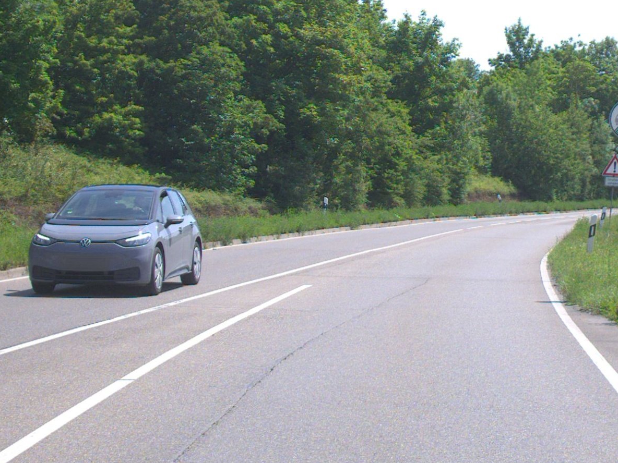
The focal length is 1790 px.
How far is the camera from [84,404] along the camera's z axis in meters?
12.6

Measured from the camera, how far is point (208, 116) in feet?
222

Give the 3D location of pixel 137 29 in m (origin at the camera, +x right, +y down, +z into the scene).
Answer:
(-6.30, -7.36, 65.90)

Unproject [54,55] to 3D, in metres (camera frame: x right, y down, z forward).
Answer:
(-8.04, -5.53, 56.67)

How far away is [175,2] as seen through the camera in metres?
69.9

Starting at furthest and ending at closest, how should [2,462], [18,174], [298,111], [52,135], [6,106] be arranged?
[298,111]
[52,135]
[6,106]
[18,174]
[2,462]

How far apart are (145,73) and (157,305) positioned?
4326 cm

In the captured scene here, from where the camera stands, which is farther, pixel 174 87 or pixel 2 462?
pixel 174 87

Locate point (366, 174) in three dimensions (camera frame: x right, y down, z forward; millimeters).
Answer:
(2540, -2490, 78523)

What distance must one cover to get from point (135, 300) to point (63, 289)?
2554 mm

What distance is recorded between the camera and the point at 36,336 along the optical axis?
18288 millimetres

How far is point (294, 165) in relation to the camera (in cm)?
7210

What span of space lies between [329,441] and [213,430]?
2.76 ft

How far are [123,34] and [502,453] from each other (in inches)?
2232

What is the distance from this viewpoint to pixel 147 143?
212 ft

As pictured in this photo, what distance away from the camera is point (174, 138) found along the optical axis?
226 feet

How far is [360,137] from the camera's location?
7804 cm

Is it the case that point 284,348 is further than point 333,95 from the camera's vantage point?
No

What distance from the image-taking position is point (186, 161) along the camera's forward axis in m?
70.8

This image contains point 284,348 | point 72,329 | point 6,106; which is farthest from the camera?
point 6,106

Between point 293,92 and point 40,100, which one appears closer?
point 40,100

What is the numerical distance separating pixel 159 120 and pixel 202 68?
2.51 m

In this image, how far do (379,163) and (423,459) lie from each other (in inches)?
2720
